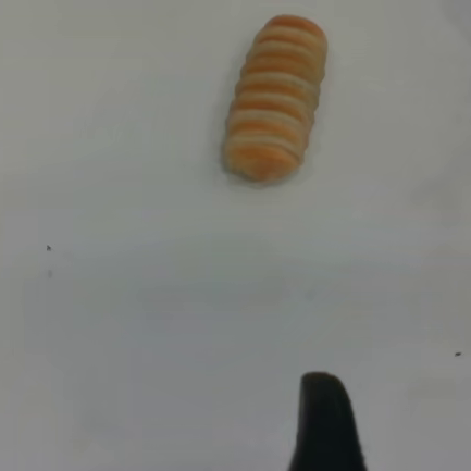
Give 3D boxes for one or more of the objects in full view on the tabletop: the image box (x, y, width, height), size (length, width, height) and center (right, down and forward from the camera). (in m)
- orange ridged bread roll: [223, 15, 104, 167]; [0.137, 0.062, 0.040]; [0.032, -0.104, 0.527] m

